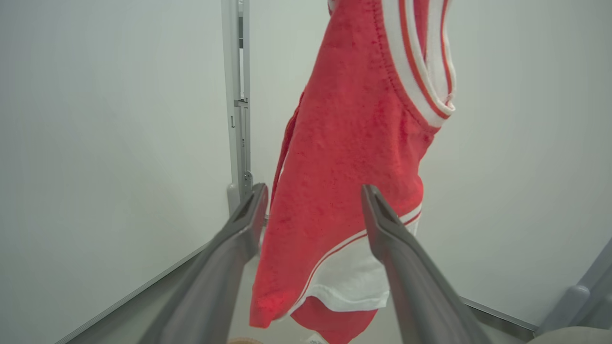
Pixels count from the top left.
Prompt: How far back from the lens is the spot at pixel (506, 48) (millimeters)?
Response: Around 433 millimeters.

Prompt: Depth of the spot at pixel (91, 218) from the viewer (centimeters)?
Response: The spot at pixel (91, 218) sits about 45.8 centimeters away.

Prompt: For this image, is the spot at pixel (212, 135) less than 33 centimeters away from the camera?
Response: no

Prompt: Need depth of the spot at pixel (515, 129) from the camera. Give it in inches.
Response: 18.4 inches, roughly.

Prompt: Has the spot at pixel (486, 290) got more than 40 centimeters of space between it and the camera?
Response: yes

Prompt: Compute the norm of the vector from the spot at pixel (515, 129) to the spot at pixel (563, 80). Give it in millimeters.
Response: ~113 millimeters

